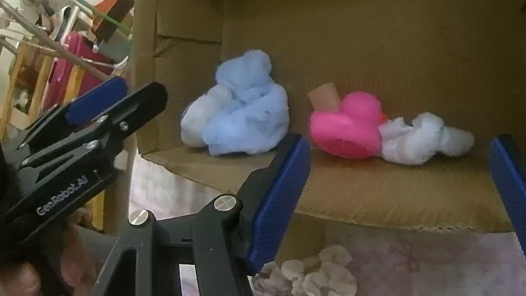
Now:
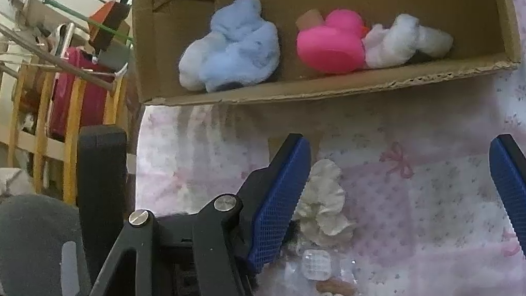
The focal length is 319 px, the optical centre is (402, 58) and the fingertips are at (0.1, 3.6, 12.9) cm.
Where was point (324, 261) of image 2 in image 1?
out of view
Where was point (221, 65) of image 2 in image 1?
[226, 133]
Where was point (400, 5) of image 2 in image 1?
[424, 93]
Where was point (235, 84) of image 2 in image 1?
[240, 153]
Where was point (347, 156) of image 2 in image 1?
[354, 242]
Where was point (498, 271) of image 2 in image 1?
out of view
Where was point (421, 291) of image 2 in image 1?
out of view
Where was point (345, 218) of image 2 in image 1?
out of view
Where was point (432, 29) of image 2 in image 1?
[456, 130]
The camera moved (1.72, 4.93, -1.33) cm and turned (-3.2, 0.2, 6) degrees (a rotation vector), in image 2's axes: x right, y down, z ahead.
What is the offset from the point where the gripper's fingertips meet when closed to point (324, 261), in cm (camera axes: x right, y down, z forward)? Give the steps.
Match in image 1: out of view, so can't triangulate
Depth by eye ≈ 17.0 cm
Right of the camera ≈ -5.0 cm
Down from the camera ≈ 13.0 cm
From the fingertips = (right, down, depth) - fingertips = (-5.0, 13.0, 17.0) - (0.1, 3.6, 12.9) = (-5.1, 9.4, 4.1) cm
Between the fingers? no
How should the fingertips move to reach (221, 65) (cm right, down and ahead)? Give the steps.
Match in image 1: (226, 133)
Lens distortion: too large to triangulate
Depth by eye ≈ 21.5 cm
Right of the camera ≈ -13.8 cm
Down from the camera ≈ 0.5 cm
From the fingertips = (right, down, depth) - fingertips = (-13.8, 0.5, 21.5) - (0.1, 3.6, 12.9) = (-13.9, -3.1, 8.6) cm
Between the fingers? no
